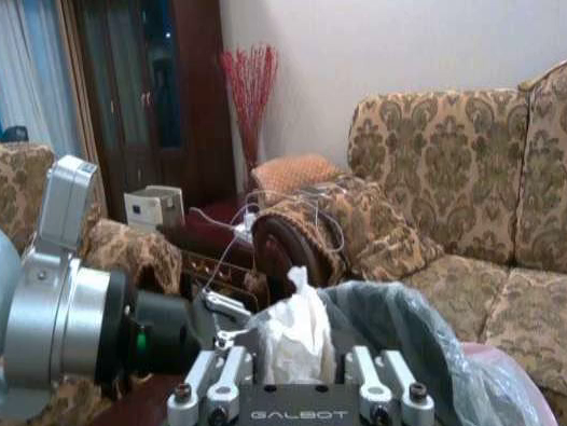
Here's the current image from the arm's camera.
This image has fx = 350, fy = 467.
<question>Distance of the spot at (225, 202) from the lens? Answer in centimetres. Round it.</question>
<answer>250cm</answer>
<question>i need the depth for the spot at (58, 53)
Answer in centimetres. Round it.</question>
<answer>321cm</answer>
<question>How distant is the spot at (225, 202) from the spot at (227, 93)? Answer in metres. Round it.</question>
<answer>0.67m</answer>
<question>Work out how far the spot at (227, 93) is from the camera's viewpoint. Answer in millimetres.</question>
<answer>2721mm</answer>
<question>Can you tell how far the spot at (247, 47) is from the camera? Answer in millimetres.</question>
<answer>2552mm</answer>
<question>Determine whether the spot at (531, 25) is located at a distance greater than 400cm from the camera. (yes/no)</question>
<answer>no</answer>
